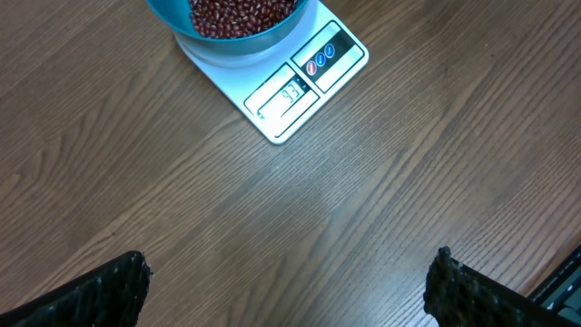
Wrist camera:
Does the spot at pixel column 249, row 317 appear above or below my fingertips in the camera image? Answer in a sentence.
The spot at pixel column 249, row 317 appears below the fingertips in the camera image.
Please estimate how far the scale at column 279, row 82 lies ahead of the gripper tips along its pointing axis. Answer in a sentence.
Along where the gripper points, the separation between its tips and the scale is 265 millimeters.
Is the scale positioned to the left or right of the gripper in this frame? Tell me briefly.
The scale is positioned to the gripper's left.
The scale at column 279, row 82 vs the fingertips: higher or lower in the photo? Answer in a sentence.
In the photo, the scale at column 279, row 82 appears higher than the fingertips.
